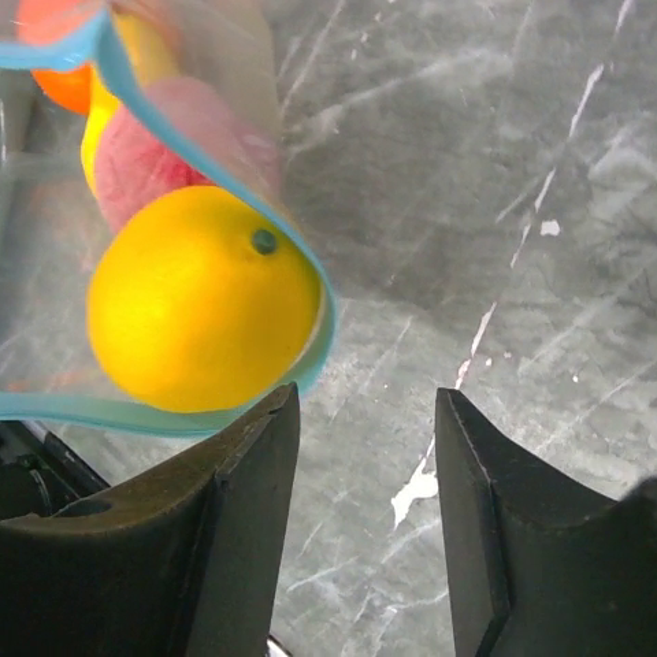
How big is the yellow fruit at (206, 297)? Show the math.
True size ≈ 6.3 cm
Endpoints: (128, 392), (268, 222)
Apparent size = √((268 − 128)² + (392 − 222)²) = 220 px
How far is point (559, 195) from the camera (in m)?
0.234
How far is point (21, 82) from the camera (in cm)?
37.7
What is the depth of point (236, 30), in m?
0.298
